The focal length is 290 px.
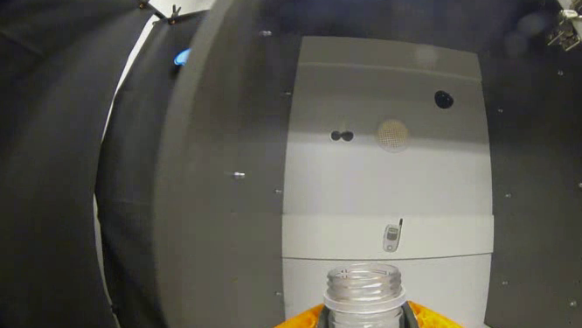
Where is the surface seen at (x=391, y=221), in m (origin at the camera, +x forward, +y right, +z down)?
(0.365, 0.138, 0.093)

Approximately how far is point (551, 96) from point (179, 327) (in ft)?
1.38

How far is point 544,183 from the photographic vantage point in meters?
0.22

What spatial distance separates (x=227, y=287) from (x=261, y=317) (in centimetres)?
10.3

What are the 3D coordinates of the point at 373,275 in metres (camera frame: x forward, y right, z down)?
(0.123, 0.038, 0.062)

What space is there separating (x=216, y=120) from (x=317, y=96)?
0.27 m

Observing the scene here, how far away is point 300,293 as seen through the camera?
36.8 centimetres

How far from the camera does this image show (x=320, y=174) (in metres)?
0.40

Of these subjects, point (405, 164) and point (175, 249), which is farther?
point (405, 164)

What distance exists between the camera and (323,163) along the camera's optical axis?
0.40 meters

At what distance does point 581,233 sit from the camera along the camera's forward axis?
0.15m

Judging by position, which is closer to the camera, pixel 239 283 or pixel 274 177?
pixel 239 283

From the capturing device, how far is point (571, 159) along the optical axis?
6.94 inches

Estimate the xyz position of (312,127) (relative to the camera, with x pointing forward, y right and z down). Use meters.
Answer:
(0.413, 0.030, -0.062)

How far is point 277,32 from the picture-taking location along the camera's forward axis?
0.30 metres

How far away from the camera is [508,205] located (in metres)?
0.30

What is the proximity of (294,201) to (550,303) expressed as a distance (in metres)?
0.37

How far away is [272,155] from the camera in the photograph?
0.34 meters

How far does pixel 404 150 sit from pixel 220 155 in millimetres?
284

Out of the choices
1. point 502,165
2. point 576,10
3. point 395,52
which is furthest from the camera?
point 395,52

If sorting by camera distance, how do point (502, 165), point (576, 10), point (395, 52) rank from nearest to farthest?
point (576, 10) < point (502, 165) < point (395, 52)

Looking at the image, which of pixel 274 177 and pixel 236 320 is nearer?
pixel 236 320

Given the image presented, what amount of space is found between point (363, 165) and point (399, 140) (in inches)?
2.77
